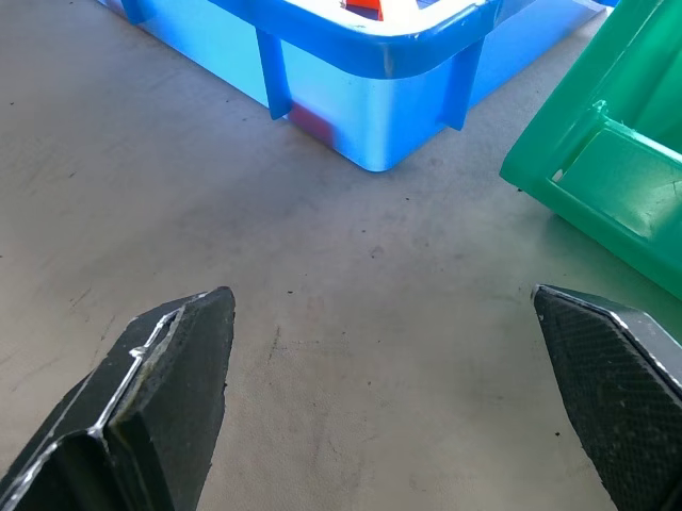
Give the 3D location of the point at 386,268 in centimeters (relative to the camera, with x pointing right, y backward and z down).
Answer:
(1.8, -14.8, 0.5)

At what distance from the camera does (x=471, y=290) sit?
0.14 m

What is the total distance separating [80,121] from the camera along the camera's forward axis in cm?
19.5

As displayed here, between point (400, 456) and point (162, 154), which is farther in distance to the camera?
point (162, 154)

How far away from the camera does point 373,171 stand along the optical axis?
0.18 m

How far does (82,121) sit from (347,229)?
0.14m

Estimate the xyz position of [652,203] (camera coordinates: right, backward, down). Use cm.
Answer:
(9.4, -12.2, -1.5)

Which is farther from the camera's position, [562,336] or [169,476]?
[562,336]

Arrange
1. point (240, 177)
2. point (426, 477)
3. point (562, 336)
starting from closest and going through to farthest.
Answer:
point (562, 336) < point (426, 477) < point (240, 177)

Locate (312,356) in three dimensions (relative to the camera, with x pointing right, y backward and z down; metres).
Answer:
(-0.007, -0.130, 0.031)

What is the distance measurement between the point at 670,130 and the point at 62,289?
240 mm

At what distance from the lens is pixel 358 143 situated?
168 millimetres

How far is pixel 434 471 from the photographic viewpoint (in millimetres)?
110

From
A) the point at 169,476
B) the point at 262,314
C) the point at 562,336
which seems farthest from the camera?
the point at 262,314

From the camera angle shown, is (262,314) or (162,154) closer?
(262,314)

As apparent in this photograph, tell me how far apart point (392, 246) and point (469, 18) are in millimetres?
79

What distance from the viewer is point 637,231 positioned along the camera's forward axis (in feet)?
0.41

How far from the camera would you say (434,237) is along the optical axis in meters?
0.15

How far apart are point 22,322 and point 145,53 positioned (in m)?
0.16

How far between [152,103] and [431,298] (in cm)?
16.3

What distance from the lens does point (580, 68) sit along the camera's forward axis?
12.9cm

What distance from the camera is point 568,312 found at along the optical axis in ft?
0.28

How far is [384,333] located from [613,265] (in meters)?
0.08
